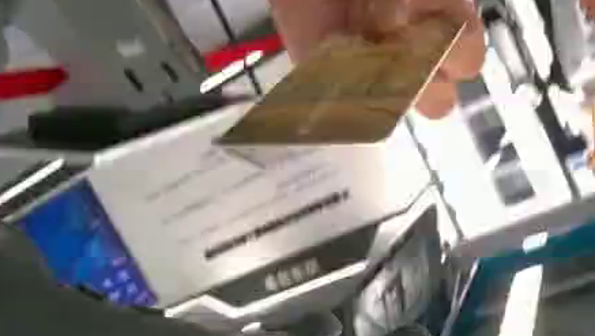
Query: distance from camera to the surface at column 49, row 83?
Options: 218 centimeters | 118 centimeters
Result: 118 centimeters
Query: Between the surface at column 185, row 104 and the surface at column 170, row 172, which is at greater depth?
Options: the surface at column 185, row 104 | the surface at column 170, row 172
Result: the surface at column 170, row 172
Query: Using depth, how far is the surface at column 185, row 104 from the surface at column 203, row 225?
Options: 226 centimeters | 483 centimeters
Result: 483 centimeters
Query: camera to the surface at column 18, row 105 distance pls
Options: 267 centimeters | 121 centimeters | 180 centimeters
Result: 121 centimeters
